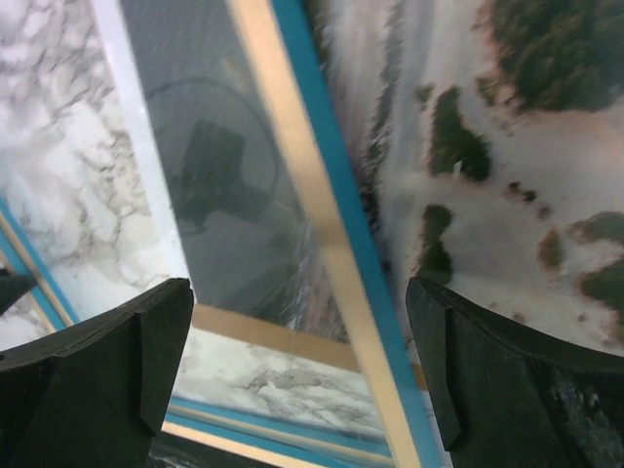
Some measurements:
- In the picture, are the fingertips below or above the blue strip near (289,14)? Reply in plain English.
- The fingertips appear below the blue strip near (289,14) in the picture.
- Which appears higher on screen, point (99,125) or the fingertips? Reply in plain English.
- In the picture, point (99,125) appears higher than the fingertips.
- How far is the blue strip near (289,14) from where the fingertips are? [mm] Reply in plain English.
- approx 99 mm
